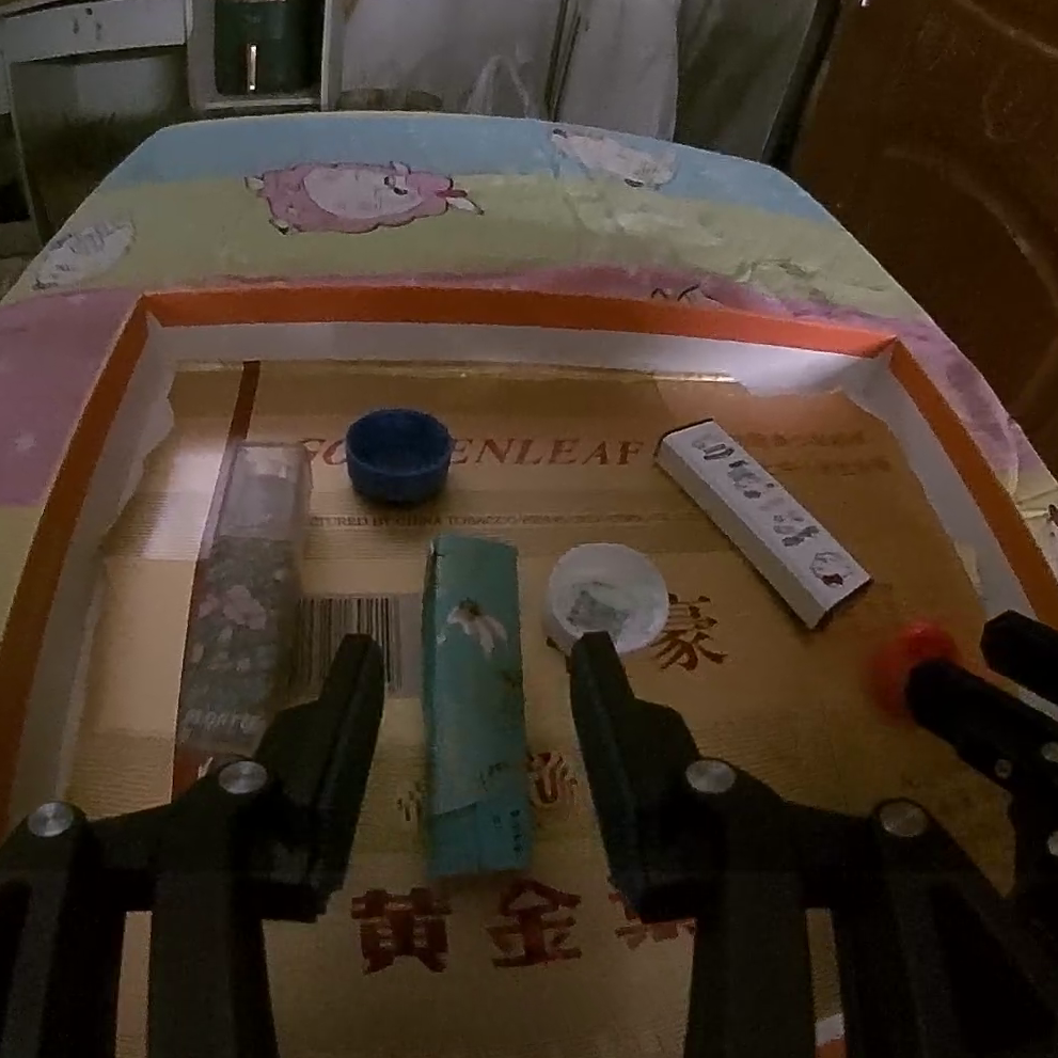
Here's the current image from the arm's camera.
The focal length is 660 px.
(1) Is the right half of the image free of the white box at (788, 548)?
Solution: no
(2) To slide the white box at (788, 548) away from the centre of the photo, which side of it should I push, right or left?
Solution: left
